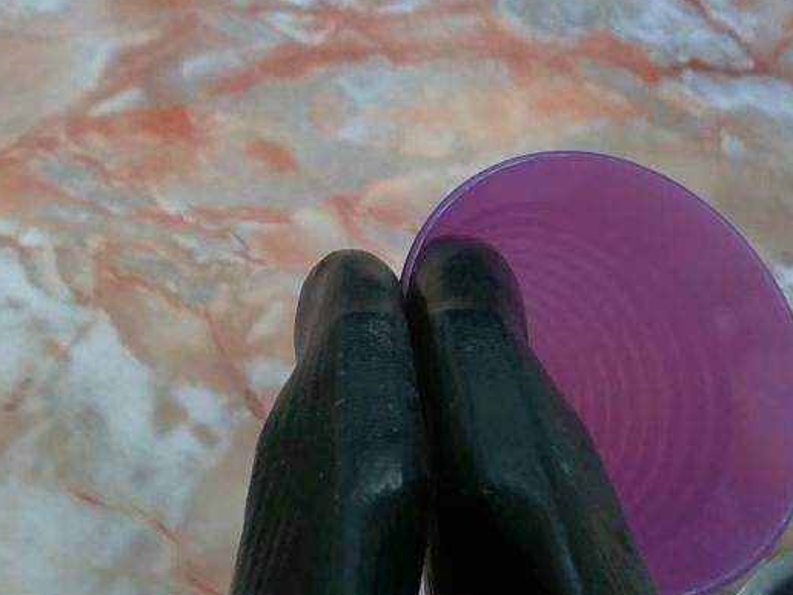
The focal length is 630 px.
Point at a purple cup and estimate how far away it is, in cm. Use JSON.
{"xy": [663, 326], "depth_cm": 12.9}
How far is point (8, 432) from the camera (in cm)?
20.4
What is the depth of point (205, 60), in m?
0.341
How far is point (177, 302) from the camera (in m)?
0.245
